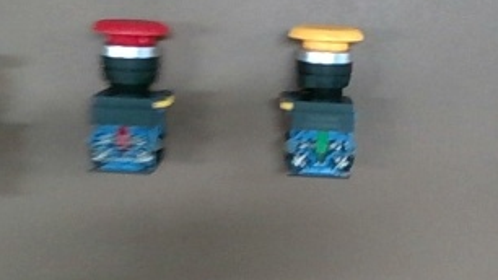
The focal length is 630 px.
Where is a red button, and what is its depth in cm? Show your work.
Position in the image: (122, 31)
Endpoints: (94, 30), (166, 34)
Span in pixels = √((166 - 94)² + (34 - 30)²) = 72 px
Physical span ≈ 3.5 cm
Distance from the camera = focal length × physical span / span in pixels = 630 × 3.5 / 72 = 30.6 cm
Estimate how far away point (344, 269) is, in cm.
36.5
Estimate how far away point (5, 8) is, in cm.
34.1
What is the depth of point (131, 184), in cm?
35.3
